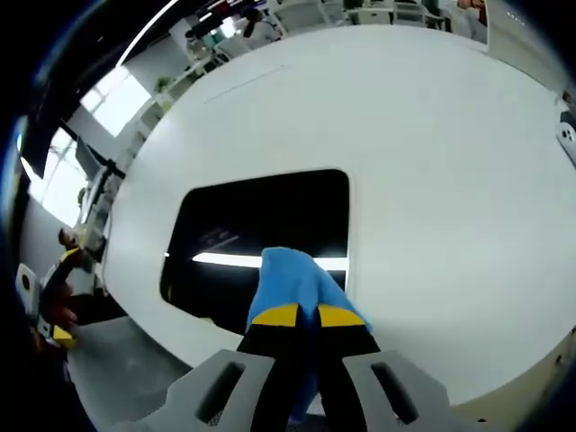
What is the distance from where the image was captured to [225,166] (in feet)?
0.81

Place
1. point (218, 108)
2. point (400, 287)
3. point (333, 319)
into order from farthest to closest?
1. point (218, 108)
2. point (400, 287)
3. point (333, 319)

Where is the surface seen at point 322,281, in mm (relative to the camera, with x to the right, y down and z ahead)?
(16, 40, 119)

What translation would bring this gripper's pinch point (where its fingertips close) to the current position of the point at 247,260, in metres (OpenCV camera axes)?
(-0.058, -0.019, 0.040)

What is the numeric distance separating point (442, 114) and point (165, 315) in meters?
0.45

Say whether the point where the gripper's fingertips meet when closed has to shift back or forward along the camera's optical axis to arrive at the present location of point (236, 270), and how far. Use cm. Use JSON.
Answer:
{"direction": "forward", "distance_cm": 3.9}

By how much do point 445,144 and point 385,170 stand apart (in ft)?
0.28

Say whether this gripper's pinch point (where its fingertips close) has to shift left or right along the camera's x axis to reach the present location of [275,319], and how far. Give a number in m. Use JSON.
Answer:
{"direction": "left", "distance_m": 0.023}

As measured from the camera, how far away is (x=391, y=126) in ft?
0.59

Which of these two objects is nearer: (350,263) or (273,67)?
(350,263)

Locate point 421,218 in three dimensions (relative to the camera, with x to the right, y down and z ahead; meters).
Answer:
(0.102, -0.002, 0.133)

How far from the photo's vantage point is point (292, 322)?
0.09 meters

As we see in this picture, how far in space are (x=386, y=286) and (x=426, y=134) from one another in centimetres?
17.0

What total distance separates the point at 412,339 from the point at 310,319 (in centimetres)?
8.1

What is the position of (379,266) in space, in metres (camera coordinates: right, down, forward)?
(0.061, 0.035, 0.131)

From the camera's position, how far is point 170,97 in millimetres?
2616

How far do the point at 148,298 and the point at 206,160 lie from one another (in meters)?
0.24

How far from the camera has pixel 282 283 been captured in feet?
0.41

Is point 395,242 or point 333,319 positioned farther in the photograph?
point 395,242

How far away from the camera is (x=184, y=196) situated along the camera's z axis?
258 millimetres

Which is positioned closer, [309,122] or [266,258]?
[266,258]

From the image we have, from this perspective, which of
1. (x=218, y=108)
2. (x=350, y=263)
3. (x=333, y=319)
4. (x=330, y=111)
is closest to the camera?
(x=333, y=319)

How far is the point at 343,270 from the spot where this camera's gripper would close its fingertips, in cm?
3.0

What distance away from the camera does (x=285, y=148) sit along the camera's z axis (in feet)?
0.71

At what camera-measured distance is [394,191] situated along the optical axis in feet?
0.50

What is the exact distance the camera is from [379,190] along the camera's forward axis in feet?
0.51

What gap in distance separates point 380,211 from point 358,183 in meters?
0.04
